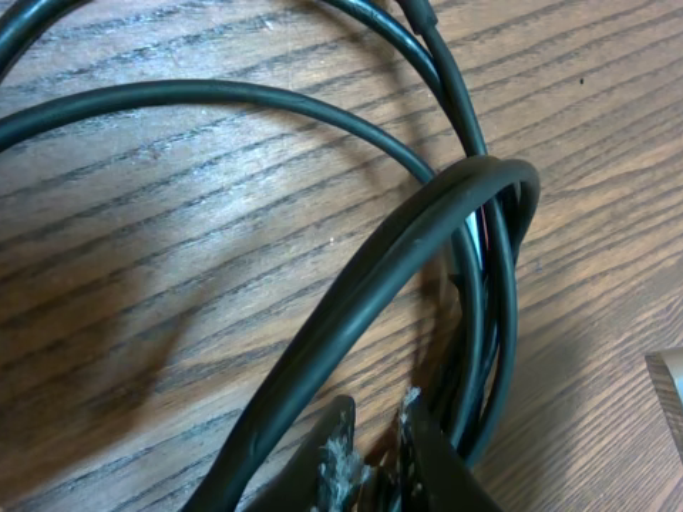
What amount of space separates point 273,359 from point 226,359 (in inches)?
0.44

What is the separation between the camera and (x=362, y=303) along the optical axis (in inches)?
2.75

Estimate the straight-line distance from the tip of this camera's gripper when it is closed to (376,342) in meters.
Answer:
0.03

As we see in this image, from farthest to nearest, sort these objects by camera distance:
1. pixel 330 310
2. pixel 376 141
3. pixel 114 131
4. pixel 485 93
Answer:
1. pixel 485 93
2. pixel 376 141
3. pixel 114 131
4. pixel 330 310

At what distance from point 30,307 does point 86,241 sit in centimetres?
1.5

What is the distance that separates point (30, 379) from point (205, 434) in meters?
0.04

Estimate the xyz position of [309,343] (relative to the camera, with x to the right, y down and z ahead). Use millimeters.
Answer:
(-5, 13, 70)

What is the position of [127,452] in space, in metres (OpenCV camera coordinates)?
(-0.044, 0.041, 0.100)

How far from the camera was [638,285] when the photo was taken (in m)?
0.18

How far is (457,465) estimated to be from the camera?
0.210 ft

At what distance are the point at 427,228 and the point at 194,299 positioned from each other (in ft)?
0.18

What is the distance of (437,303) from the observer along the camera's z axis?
0.443ft

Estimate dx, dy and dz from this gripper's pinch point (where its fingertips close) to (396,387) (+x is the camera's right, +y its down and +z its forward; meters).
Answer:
(0.008, 0.004, 0.036)

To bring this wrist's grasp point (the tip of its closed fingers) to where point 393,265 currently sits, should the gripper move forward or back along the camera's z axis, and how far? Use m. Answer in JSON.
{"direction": "back", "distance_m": 0.023}

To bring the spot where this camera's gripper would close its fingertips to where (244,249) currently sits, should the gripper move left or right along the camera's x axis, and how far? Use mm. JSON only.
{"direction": "left", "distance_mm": 30}

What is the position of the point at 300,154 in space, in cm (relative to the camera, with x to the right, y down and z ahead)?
(-0.9, -2.4, 11.2)

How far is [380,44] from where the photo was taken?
0.12 m

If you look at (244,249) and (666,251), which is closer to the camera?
(244,249)

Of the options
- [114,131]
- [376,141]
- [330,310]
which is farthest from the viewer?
[376,141]

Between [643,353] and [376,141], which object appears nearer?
[376,141]

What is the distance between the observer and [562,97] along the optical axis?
0.501ft

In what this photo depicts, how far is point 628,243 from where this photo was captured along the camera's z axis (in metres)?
0.18

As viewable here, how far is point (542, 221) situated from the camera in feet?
0.50

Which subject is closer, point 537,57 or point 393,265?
point 393,265

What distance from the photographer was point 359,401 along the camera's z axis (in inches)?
4.94

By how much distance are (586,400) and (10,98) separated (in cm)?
19.7

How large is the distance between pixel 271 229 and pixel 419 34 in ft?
0.21
